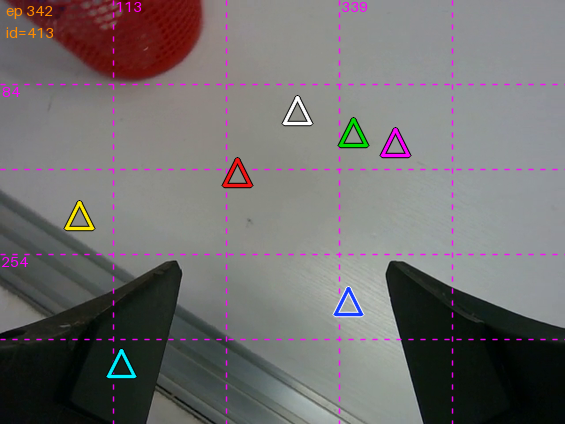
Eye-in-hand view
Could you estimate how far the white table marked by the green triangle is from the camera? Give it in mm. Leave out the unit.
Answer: 410
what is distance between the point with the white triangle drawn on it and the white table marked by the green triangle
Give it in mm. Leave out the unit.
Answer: 72
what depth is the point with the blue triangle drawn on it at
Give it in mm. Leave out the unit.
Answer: 364
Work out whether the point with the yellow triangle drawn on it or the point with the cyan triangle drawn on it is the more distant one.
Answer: point with the yellow triangle drawn on it
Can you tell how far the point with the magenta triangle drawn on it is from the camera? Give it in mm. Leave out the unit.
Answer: 405
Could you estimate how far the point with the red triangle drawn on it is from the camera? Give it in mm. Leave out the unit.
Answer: 403
